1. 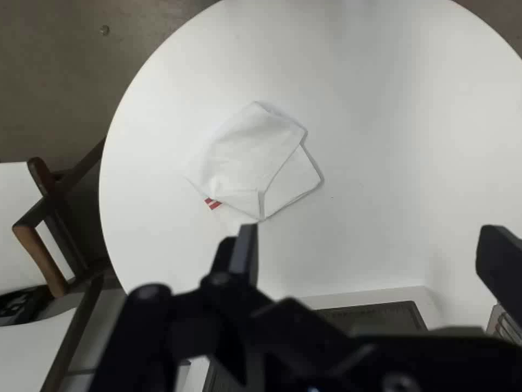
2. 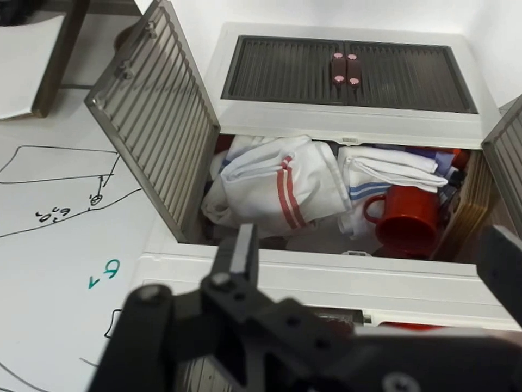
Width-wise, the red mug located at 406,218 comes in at 4.4 inches.
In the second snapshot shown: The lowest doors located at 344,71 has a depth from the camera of 25.5 inches.
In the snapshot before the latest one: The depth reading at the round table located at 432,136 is 26.7 inches.
